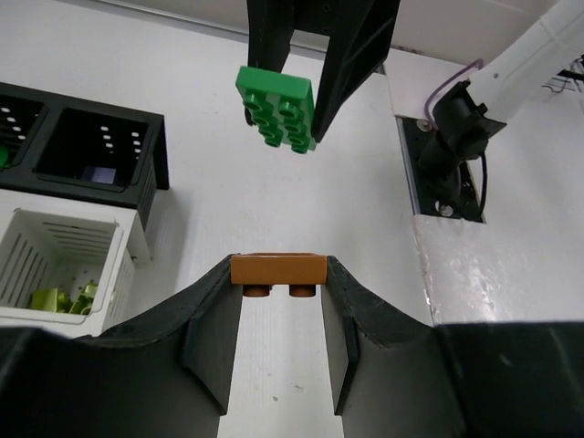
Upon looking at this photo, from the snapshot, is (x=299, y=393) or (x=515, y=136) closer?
(x=299, y=393)

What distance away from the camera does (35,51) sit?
509 millimetres

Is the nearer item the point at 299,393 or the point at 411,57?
the point at 299,393

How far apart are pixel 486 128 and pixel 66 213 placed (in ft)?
1.60

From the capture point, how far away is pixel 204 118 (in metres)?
0.53

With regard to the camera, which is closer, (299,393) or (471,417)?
(471,417)

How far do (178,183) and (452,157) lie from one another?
395mm

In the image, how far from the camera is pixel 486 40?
732 mm

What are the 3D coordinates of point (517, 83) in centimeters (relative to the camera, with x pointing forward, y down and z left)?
(41.7, -16.6, -26.4)

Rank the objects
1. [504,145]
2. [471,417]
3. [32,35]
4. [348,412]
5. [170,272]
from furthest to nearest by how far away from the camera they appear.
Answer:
[504,145], [32,35], [170,272], [348,412], [471,417]

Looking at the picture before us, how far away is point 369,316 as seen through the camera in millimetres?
83

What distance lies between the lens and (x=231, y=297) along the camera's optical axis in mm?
122

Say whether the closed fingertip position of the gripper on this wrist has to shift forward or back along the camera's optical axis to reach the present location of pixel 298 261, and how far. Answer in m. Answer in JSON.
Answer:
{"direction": "back", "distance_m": 0.031}

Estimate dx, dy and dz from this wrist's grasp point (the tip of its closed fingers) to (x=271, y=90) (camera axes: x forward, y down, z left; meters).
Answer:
(-0.001, -0.072, 0.004)

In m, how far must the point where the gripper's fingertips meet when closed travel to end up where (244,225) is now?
0.32

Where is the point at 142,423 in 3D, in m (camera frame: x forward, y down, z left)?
(0.061, 0.034, 0.026)

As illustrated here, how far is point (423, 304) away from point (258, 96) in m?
0.41

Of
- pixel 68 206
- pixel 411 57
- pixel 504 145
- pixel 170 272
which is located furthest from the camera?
pixel 411 57

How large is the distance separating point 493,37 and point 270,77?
78.2cm

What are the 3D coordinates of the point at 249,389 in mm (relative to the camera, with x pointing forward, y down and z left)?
(374, 174, 47)

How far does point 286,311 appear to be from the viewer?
42.4 cm

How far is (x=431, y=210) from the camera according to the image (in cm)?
55.0

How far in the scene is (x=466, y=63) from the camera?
77.6 cm

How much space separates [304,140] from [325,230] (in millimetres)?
310

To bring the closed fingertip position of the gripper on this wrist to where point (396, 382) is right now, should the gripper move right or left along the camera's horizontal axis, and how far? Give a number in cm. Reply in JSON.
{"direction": "right", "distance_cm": 2.0}

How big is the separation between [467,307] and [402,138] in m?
0.30

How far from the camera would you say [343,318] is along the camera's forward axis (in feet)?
0.27
